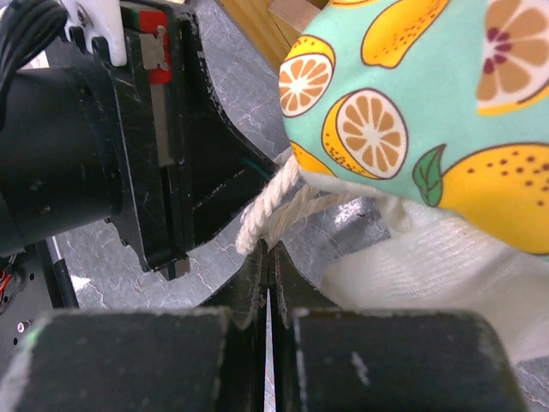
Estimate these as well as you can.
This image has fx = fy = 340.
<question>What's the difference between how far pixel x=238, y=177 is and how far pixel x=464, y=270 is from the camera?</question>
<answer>Approx. 7.5 cm</answer>
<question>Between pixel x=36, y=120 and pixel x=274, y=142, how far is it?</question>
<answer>Approx. 14.3 cm</answer>
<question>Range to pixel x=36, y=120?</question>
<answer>Approx. 9.7 cm</answer>
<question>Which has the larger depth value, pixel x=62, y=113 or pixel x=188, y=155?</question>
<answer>Pixel x=188, y=155</answer>
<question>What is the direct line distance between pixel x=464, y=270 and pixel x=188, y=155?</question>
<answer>Approx. 9.8 cm</answer>
